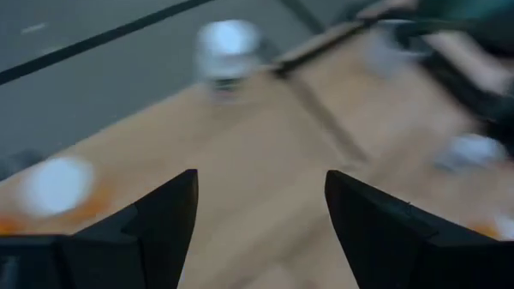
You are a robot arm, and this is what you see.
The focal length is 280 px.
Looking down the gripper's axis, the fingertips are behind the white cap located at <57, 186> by 11.2 cm.
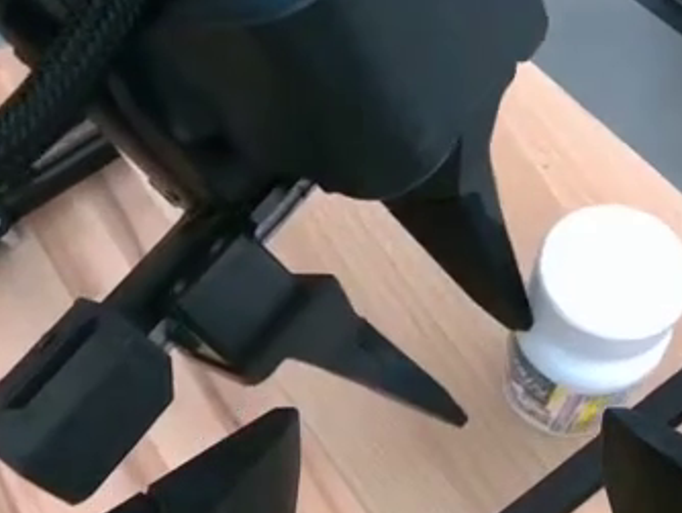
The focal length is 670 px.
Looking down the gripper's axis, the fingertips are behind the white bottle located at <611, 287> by 8.4 cm.
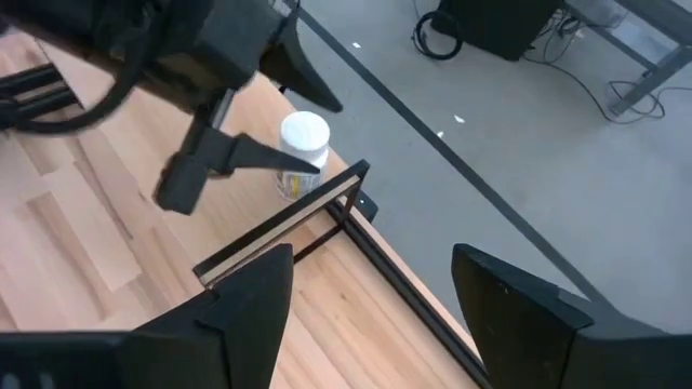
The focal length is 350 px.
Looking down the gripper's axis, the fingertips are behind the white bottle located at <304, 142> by 20.5 cm.
